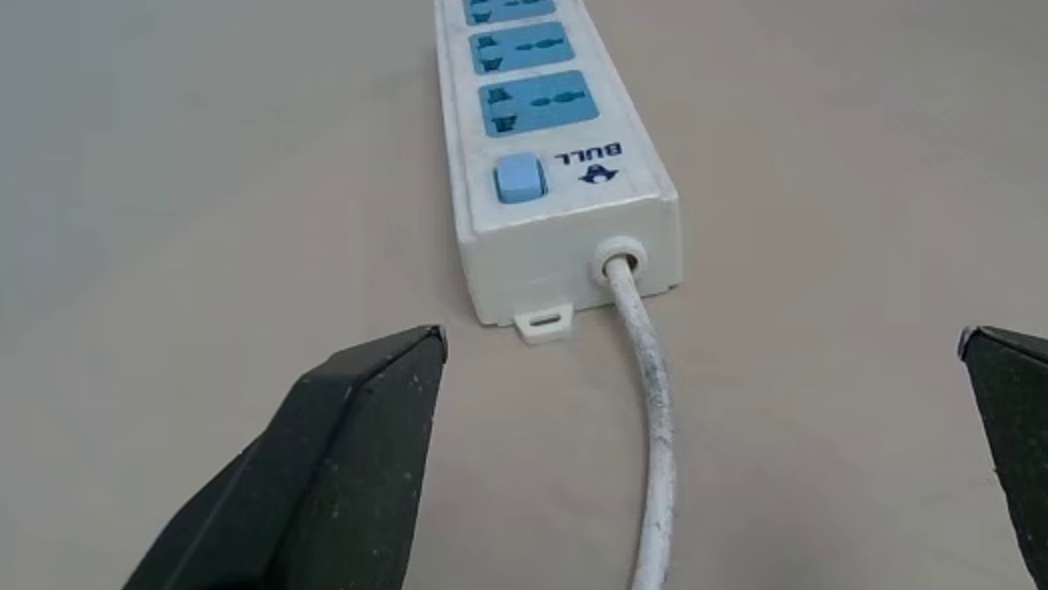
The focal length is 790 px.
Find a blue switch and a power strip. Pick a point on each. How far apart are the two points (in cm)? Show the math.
Blue switch: at (521, 183), depth ≈ 19.1 cm
Power strip: at (561, 183), depth ≈ 19.6 cm
Gap across the image ≈ 0.9 cm
Depth gap = 19.6 - 19.1 = 0.5 cm
Distance = √(gap across the image² + depth gap²) = √(0.9² + 0.5²) = 1.0 cm
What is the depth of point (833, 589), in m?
0.15
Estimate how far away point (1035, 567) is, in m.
0.09
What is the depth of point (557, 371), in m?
0.20
